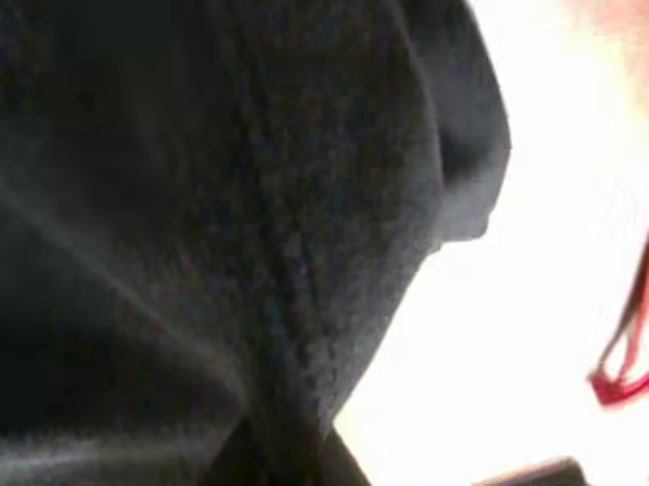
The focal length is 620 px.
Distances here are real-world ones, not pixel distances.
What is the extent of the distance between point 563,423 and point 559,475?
0.203 ft

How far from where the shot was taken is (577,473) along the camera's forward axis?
1.319 ft

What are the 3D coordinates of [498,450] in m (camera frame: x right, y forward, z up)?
(0.096, 0.359, -0.116)

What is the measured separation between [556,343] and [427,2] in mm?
193

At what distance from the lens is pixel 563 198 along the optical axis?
0.754ft

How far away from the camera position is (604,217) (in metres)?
0.243

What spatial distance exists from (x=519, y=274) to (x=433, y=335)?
0.043 meters

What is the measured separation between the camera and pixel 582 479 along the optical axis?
0.400m

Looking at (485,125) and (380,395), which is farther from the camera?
(380,395)

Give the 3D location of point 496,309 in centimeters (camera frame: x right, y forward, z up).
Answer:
(7.1, 26.5, -2.7)

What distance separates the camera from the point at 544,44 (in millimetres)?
182

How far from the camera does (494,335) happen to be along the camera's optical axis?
278 mm

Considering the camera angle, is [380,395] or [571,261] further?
[380,395]

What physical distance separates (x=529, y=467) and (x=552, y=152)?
245 mm

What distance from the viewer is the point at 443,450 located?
339 mm

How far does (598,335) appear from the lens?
303mm

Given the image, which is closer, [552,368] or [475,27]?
[475,27]
